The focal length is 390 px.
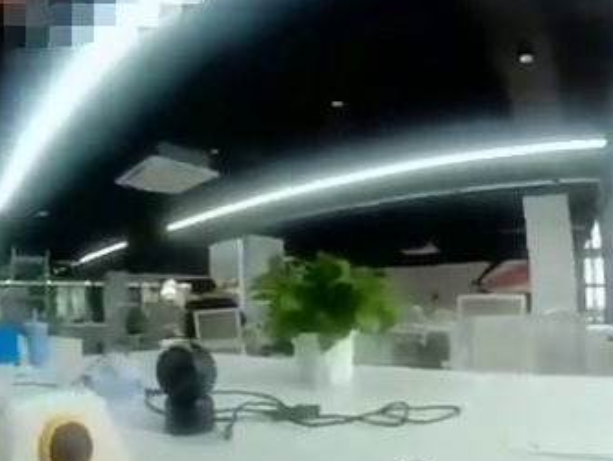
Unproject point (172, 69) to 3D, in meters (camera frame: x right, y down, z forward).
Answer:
(-0.978, -1.284, 2.706)

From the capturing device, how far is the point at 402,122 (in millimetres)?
3559

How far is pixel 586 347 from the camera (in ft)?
3.441

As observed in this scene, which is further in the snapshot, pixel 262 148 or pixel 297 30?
pixel 262 148

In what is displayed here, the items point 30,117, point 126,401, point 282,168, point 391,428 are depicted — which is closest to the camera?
point 391,428

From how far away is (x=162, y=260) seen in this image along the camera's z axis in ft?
17.284

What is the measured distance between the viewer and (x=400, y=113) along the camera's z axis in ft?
11.195

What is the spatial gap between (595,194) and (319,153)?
3.752 meters

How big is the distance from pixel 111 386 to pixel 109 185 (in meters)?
4.254

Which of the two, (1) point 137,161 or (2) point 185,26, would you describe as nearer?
(2) point 185,26

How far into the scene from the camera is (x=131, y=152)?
3773 mm

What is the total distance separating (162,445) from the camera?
17.70 inches

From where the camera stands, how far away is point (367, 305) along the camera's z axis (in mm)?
847

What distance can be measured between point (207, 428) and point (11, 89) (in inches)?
126.18

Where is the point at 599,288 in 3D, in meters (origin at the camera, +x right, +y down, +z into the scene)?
(3.930, 0.506, 4.136)

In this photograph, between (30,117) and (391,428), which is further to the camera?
(30,117)

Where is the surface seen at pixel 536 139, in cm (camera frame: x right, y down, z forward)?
(232.5, -105.4, 344.8)

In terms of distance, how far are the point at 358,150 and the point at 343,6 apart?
1955 mm

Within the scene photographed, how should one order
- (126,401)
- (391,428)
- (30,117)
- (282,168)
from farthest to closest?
(282,168), (30,117), (126,401), (391,428)

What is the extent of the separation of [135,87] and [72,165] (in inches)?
61.04

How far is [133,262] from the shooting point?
205.31 inches

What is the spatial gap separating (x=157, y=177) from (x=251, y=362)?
3395 millimetres

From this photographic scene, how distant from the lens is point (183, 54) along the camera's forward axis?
2580mm
